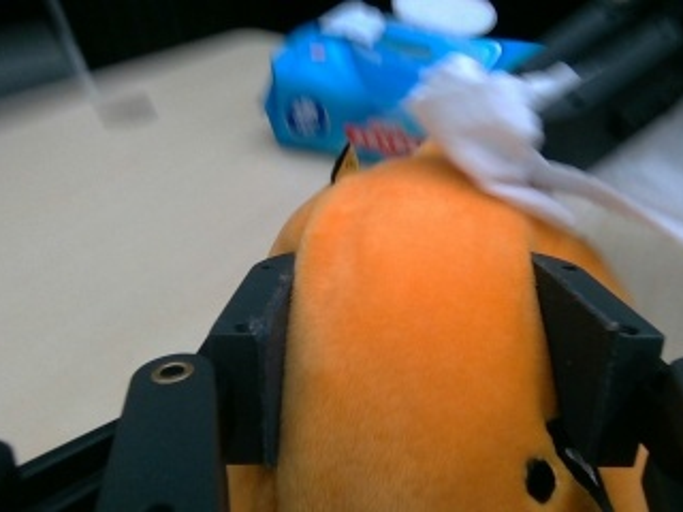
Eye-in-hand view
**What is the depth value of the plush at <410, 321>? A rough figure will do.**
3 inches.

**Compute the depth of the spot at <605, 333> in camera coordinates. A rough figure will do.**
3 inches.

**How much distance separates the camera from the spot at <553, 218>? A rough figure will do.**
4 inches.

